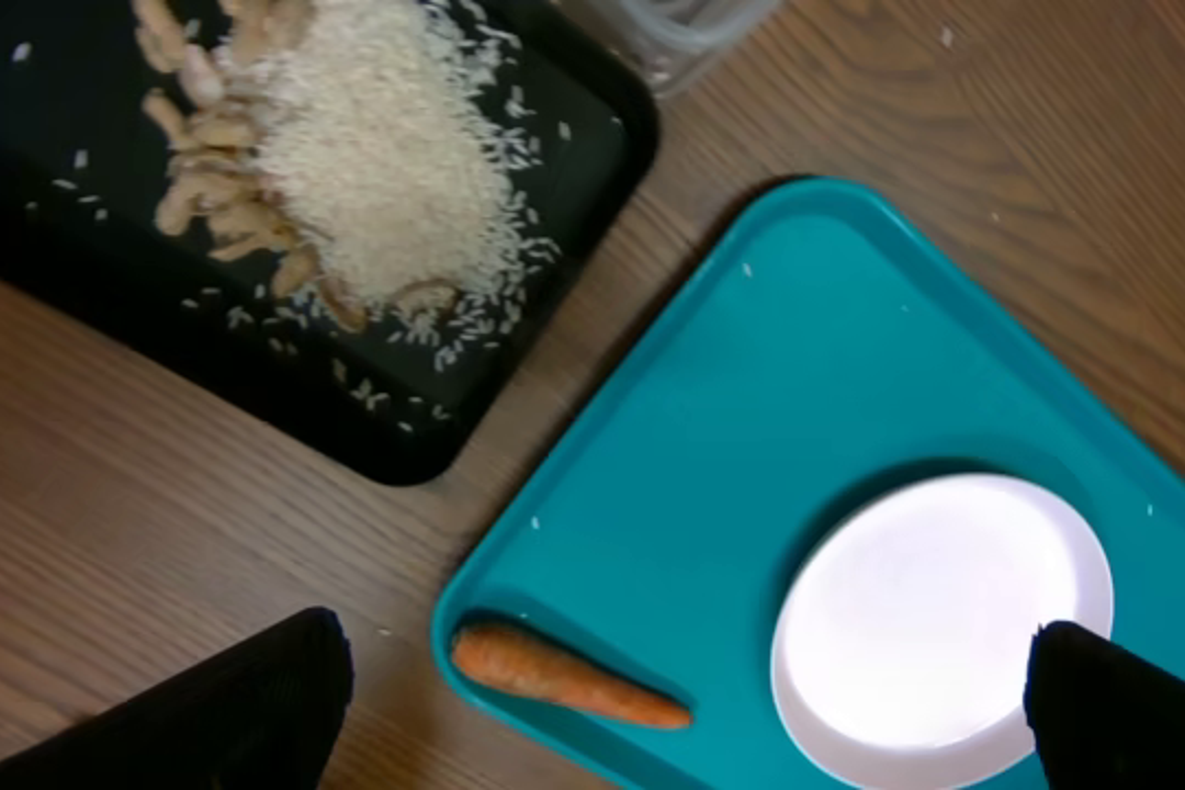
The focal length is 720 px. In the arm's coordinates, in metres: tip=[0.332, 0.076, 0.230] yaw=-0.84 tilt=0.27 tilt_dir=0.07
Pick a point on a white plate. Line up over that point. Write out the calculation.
White plate: at (964, 560)
Spot straight below the gripper: (602, 345)
Gap right in the picture ≈ 0.185 m
Gap up in the picture ≈ -0.116 m
Picture right, in the arm's axes = (cos(yaw), sin(yaw)) = (cos(-0.84), sin(-0.84)) = (0.667, -0.745)
Picture up, in the arm's axes = (-sin(yaw), cos(yaw)) = (0.745, 0.667)
Move = gap right × picture right + gap up × picture up = 0.185 × (0.667, -0.745) + (-0.116) × (0.745, 0.667) = (0.037, -0.215) m
New position = tip + move = (0.332, 0.076) + (0.037, -0.215) = (0.369, -0.139) m
Length of the move = √(0.037² + (-0.215)²) = 0.218 m
Lined up to begin with (within 0.02 m)? 0.218 ≥ 0.02, so no
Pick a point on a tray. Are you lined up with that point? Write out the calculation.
Tray: at (832, 376)
Spot straight below the gripper: (602, 345)
Gap right in the picture ≈ 0.108 m
Gap up in the picture ≈ -0.016 m
Picture right, in the arm's axes = (cos(yaw), sin(yaw)) = (cos(-0.84), sin(-0.84)) = (0.667, -0.745)
Picture up, in the arm's axes = (-sin(yaw), cos(yaw)) = (0.745, 0.667)
Move = gap right × picture right + gap up × picture up = 0.108 × (0.667, -0.745) + (-0.016) × (0.745, 0.667) = (0.060, -0.091) m
New position = tip + move = (0.332, 0.076) + (0.060, -0.091) = (0.392, -0.015) m
Length of the move = √(0.060² + (-0.091)²) = 0.109 m
Lined up (within 0.02 m)? 0.109 ≥ 0.02, so no
